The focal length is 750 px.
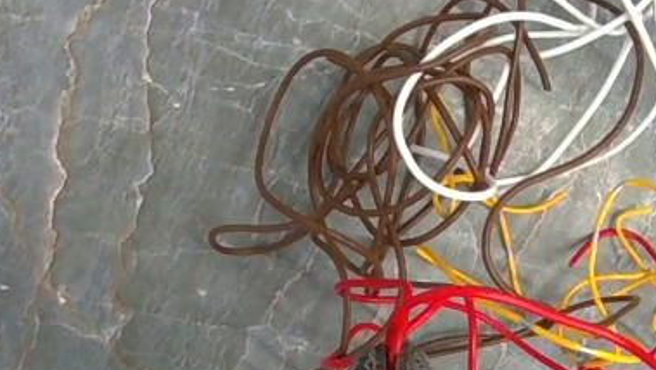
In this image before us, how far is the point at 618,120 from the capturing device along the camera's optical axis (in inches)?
8.95

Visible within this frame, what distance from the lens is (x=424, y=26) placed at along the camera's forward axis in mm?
217

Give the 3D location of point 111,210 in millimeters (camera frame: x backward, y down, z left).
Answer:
(-207, 7, 58)

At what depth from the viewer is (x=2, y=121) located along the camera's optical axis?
20.3 cm

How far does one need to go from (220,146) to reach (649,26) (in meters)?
0.14

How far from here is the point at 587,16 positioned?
224 millimetres

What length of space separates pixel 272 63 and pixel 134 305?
0.252 ft

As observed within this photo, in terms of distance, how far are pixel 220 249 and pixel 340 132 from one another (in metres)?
0.05

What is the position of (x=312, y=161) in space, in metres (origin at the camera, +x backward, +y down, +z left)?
(-0.212, -0.006, 0.004)

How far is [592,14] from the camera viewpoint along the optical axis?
0.737 feet

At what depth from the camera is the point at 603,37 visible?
225mm

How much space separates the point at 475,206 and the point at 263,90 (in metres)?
0.07

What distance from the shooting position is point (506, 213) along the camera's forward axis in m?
0.22

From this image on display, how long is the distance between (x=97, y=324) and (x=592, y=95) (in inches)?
6.26

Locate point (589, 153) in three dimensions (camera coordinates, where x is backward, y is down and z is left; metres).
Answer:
(-0.226, -0.010, -0.081)

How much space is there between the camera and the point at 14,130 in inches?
8.00

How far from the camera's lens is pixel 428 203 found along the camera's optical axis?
21.7 cm

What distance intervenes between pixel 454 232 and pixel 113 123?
100 millimetres
